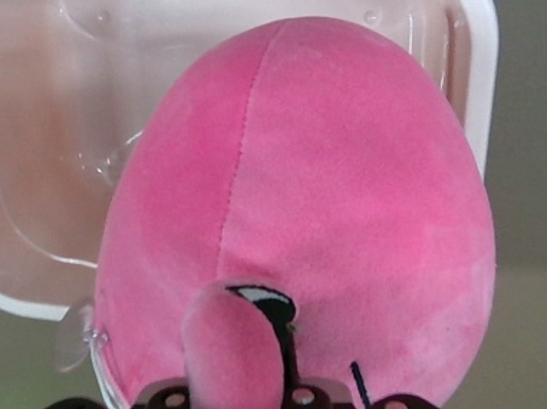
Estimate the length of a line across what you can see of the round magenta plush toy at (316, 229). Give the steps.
Actual size ≈ 13.7 cm
Edges: (96, 333), (472, 157)
Size in pixels = √((472 − 96)² + (333 − 157)²) = 415 px
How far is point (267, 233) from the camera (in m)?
0.152
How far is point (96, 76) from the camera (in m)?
0.450
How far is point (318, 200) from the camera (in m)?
0.160
